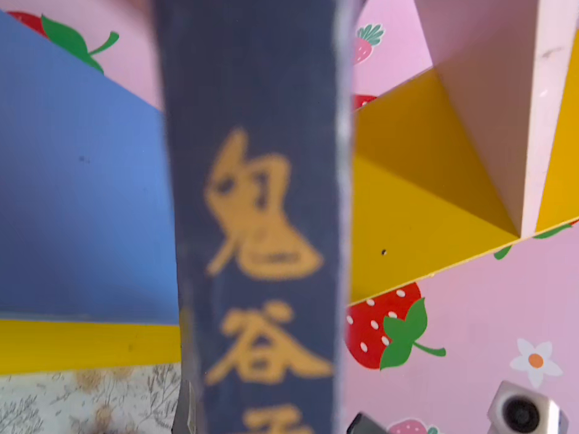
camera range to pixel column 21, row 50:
272 mm
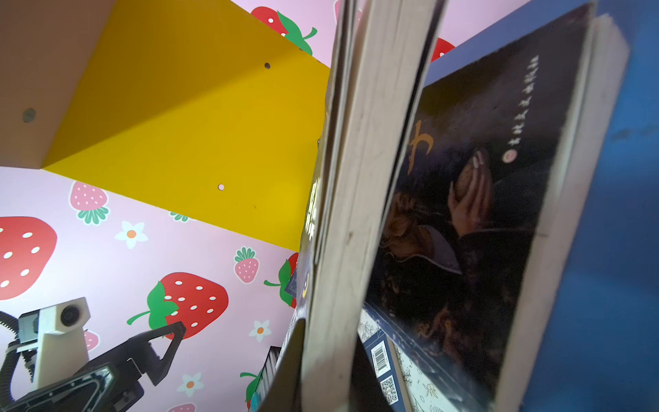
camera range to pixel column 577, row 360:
75 mm
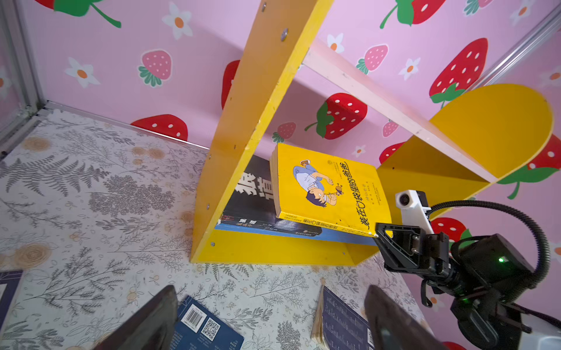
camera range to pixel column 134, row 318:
71 mm
